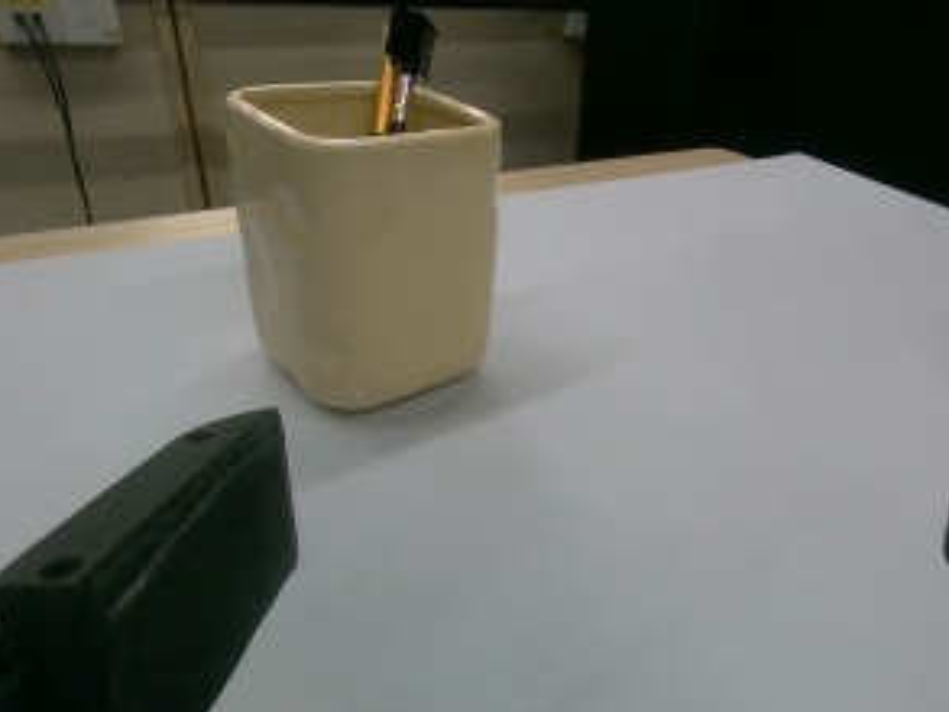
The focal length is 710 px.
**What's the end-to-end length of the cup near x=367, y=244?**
Probably 13.6 cm.

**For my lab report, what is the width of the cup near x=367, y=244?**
9.5 cm or so.

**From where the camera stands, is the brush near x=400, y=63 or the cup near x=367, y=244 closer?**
The cup is in front.

